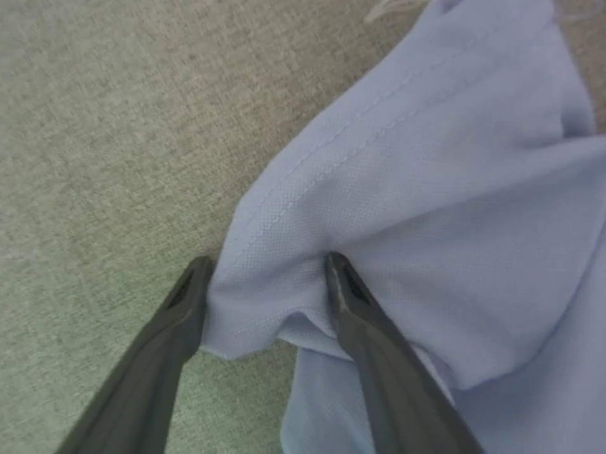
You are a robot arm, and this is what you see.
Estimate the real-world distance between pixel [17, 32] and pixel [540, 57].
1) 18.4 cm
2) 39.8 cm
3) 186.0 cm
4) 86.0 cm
1
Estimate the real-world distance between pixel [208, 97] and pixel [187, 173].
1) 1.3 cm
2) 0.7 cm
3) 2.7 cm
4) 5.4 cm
3
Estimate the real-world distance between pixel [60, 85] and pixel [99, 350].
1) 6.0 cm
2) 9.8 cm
2
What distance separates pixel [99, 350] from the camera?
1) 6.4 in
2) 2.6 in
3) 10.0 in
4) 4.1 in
4
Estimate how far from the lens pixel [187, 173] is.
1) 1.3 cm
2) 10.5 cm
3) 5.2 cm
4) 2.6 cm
2
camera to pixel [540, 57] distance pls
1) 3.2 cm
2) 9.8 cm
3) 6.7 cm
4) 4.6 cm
2
